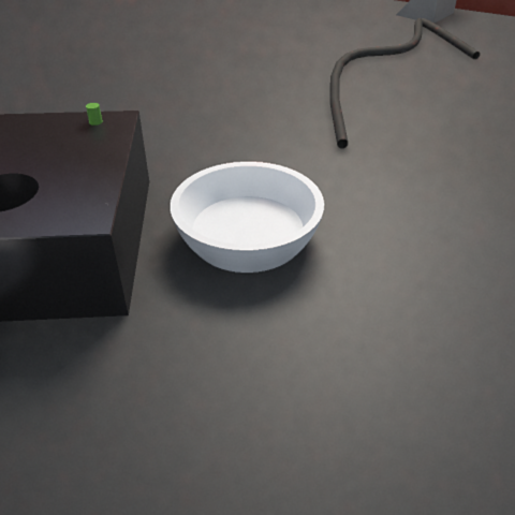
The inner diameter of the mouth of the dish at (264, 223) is 64 mm.
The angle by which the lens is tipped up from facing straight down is 50 deg.
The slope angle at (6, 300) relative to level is 90 deg.
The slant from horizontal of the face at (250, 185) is 67 deg.
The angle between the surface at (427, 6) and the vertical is 0 deg.
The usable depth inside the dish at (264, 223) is 15 mm.
